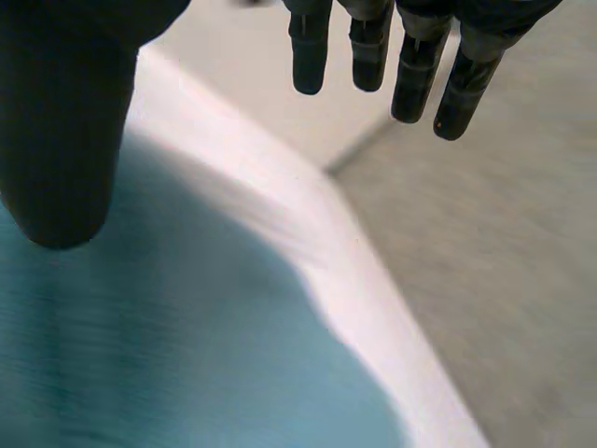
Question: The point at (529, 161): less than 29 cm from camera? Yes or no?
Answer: No.

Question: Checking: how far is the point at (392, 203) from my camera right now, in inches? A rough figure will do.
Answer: 30 in.

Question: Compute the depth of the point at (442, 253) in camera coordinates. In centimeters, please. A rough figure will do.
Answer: 67 cm.

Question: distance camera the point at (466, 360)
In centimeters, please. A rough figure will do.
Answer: 58 cm.

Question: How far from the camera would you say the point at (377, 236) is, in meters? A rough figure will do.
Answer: 0.76 m.

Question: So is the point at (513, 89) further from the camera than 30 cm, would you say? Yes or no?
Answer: Yes.

